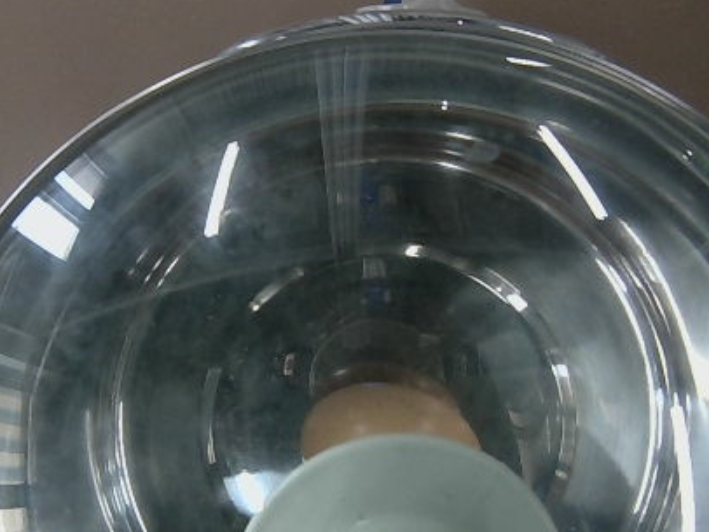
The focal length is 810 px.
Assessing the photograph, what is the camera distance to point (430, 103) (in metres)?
0.207

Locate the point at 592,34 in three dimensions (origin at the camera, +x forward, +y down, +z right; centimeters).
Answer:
(31.8, -8.9, 9.2)

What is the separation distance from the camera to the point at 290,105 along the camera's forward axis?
20.3 cm

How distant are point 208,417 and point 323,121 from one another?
115 mm

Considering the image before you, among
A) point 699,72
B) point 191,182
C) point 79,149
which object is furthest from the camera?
point 699,72

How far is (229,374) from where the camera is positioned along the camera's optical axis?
26.9cm

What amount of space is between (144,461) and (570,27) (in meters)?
0.225

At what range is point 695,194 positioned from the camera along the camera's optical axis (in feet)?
0.640

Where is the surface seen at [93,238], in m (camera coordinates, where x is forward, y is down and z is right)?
(0.204, -0.007, -0.066)

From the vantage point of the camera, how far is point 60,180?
189 millimetres

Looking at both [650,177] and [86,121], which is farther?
[86,121]

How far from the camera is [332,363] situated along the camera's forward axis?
27.3cm

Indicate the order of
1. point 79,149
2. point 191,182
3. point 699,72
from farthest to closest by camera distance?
point 699,72
point 191,182
point 79,149

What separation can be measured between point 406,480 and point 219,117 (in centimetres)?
10.0

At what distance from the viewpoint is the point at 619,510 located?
10.08 inches

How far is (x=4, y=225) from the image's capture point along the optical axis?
188mm

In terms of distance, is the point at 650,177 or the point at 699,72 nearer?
the point at 650,177

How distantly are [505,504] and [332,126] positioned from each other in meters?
0.107

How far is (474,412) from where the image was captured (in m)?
0.275

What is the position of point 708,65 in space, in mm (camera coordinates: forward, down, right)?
(318, -77, 136)

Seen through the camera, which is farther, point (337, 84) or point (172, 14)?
point (172, 14)

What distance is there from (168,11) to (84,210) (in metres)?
0.149

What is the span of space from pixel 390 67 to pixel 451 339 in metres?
0.107
